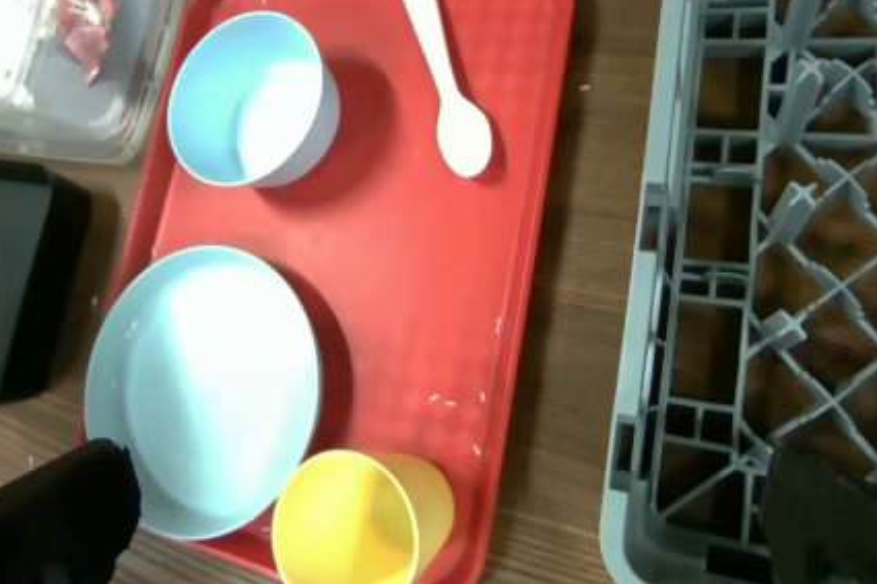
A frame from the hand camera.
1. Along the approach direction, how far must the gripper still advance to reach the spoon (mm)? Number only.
332
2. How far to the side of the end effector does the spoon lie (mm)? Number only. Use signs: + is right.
9
